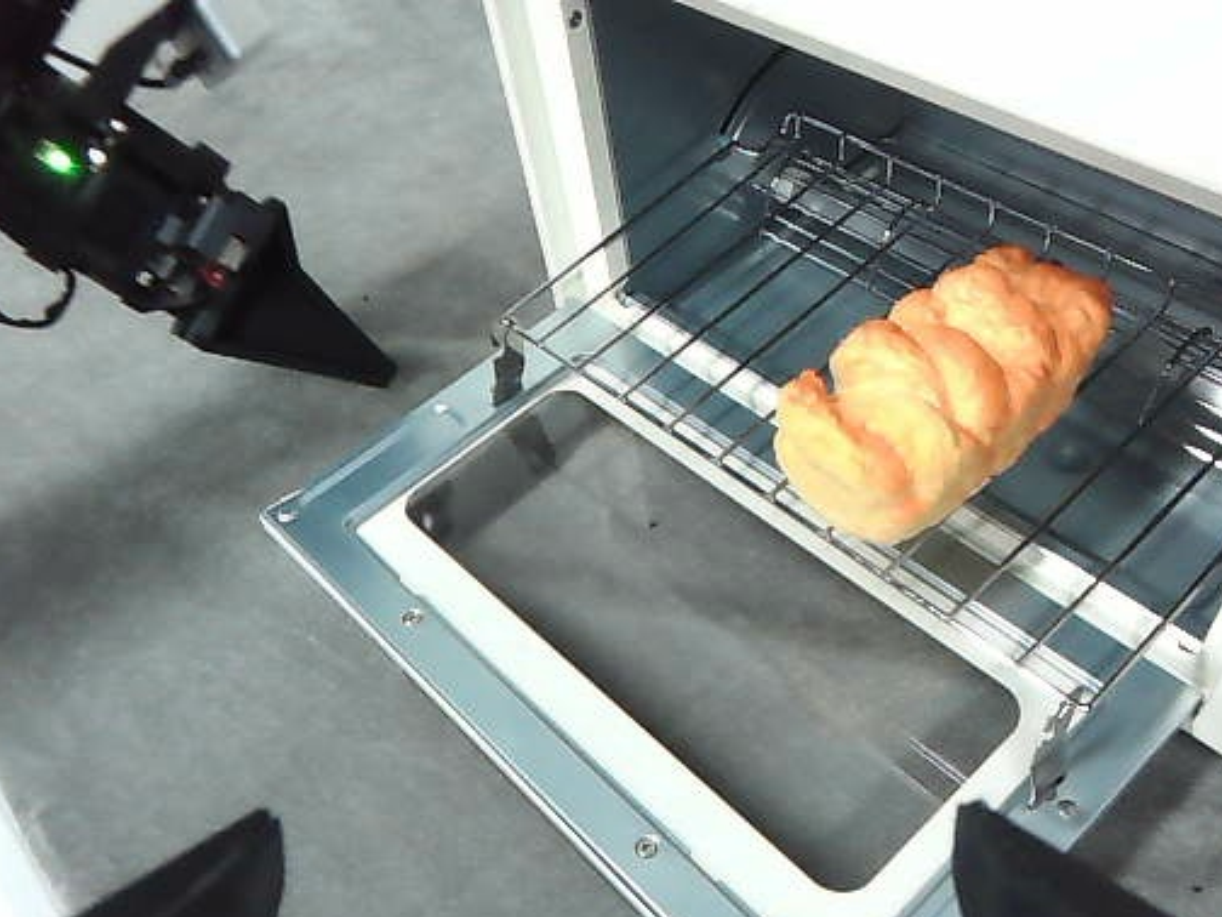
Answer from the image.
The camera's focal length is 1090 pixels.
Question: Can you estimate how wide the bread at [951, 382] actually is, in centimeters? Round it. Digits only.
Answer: 6

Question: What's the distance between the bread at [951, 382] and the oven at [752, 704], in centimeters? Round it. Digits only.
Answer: 14

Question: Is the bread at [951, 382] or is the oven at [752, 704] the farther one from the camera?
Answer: oven

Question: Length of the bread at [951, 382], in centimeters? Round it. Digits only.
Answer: 11

